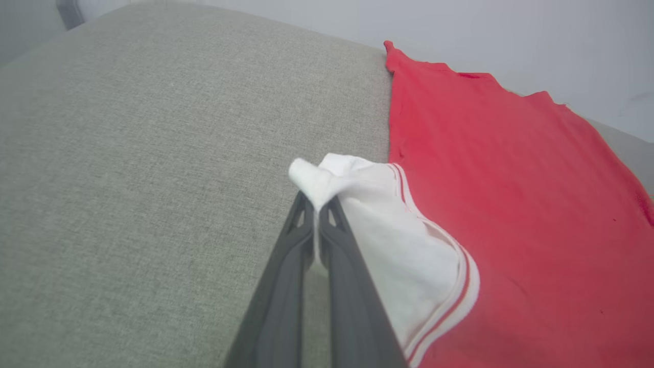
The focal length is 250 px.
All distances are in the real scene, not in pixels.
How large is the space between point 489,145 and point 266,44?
302mm

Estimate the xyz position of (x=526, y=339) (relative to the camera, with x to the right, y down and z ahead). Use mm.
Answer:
(133, 109, 158)

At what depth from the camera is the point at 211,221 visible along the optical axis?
16.8 cm

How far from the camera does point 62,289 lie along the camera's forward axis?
0.13 meters

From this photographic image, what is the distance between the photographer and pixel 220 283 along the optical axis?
150 mm

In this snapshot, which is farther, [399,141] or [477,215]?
[399,141]

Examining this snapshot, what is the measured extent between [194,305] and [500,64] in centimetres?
74.6

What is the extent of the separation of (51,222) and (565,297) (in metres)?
0.36

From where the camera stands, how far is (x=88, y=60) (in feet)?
0.82

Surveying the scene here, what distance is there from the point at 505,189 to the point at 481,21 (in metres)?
0.48

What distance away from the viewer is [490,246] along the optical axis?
191 millimetres

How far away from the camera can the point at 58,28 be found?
1.943ft

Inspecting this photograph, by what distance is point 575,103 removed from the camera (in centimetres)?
62.0

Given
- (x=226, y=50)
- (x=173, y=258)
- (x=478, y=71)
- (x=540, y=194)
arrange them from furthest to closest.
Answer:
(x=478, y=71)
(x=226, y=50)
(x=540, y=194)
(x=173, y=258)

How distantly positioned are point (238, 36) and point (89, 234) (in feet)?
0.97

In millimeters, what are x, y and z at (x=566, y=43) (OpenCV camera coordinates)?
(537, -296, 526)

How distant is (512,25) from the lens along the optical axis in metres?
0.52

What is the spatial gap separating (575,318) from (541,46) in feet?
2.05

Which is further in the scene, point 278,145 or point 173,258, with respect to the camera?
point 278,145

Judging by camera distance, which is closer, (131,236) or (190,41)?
(131,236)

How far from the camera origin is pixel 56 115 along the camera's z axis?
0.20 metres

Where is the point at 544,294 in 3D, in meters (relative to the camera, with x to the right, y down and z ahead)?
(0.161, 0.087, 0.176)

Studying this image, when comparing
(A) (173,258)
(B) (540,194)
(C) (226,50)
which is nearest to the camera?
(A) (173,258)
